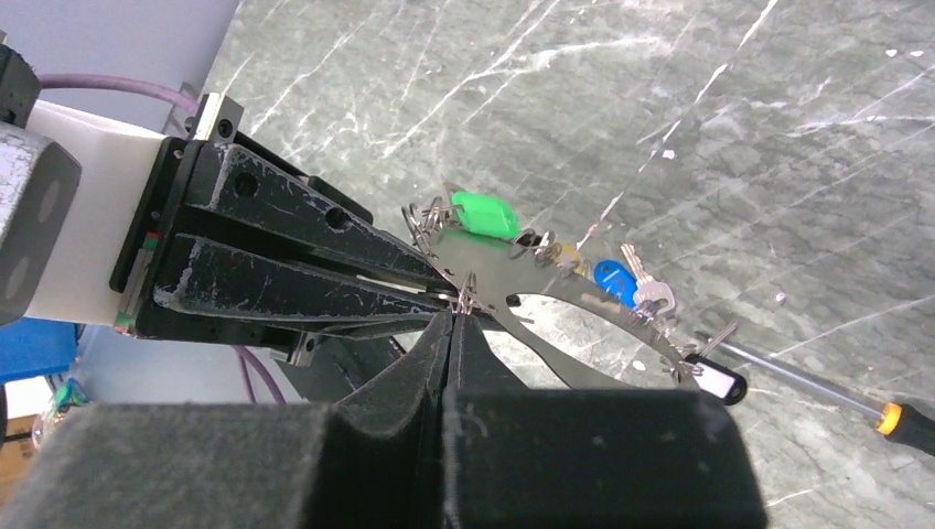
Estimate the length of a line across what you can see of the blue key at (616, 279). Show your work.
True size ~ 3.2 cm
Opposite edges: (596, 264), (634, 292)
Size in the image = sqrt((634 - 596)**2 + (292 - 264)**2) = 47 px
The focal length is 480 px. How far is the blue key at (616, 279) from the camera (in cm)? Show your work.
Depth = focal length * true size / size in the image = 480 * 3.2 / 47 = 32.7 cm
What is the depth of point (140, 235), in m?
0.14
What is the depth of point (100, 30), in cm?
50.4
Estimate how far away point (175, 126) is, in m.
0.61
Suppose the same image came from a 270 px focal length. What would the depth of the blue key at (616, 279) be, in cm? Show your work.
Depth = focal length * true size / size in the image = 270 * 3.2 / 47 = 18.4 cm
